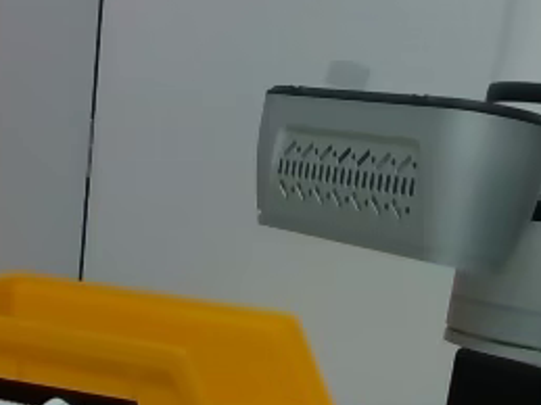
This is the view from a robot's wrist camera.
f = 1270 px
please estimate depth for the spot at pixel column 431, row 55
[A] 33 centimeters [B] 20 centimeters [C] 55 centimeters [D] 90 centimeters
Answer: D
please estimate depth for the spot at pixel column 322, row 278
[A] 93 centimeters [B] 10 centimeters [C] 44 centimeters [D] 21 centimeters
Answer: A
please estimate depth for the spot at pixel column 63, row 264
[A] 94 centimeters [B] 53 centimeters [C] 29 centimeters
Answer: A
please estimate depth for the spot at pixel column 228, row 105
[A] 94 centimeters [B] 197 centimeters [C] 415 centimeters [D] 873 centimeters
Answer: A
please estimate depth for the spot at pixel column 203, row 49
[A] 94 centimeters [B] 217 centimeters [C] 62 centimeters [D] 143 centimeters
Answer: A
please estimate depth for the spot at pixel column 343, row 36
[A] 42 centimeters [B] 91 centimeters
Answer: B
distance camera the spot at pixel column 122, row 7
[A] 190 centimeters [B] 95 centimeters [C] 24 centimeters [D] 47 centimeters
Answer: B
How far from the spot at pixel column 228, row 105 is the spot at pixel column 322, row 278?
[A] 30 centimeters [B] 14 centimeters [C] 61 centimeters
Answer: B
